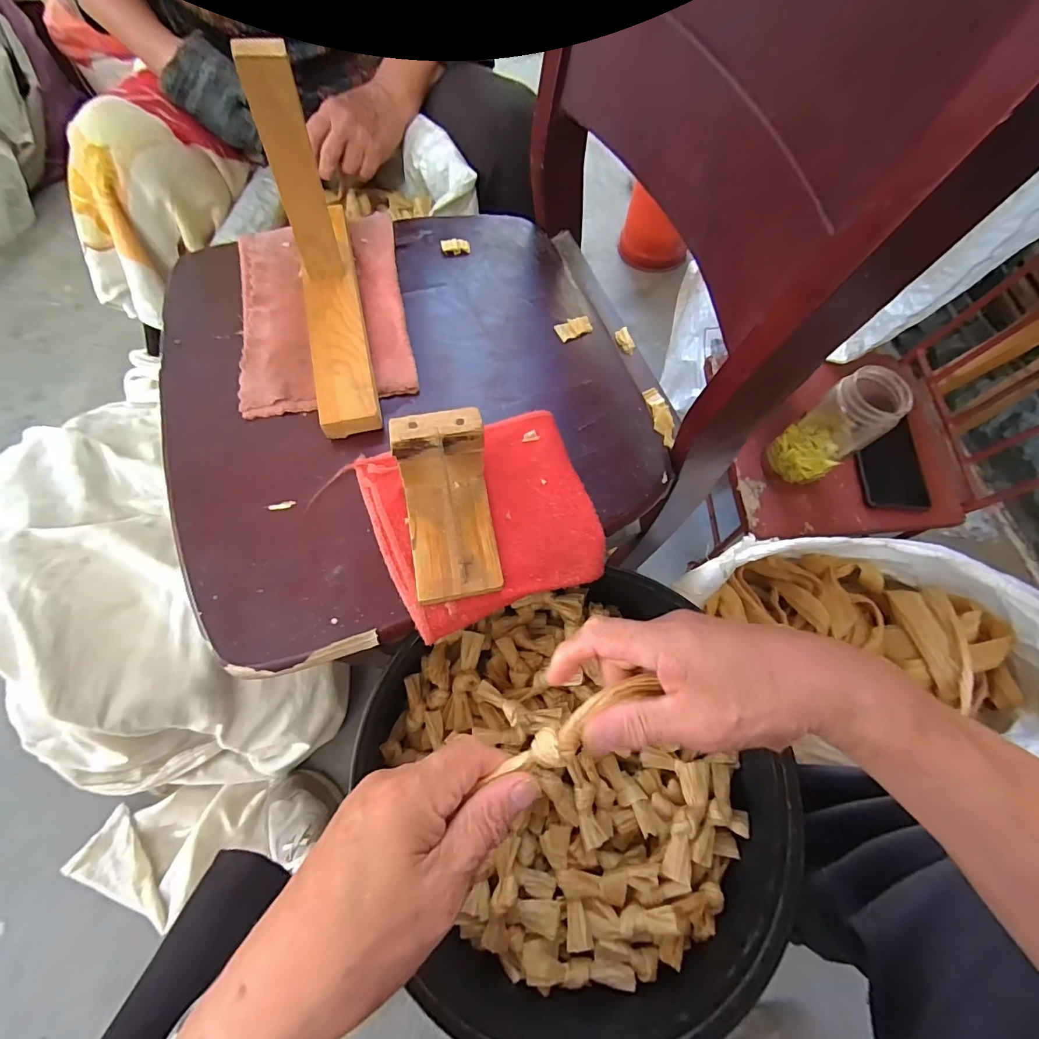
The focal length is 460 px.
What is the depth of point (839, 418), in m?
0.472
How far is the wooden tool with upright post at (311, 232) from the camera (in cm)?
34.6
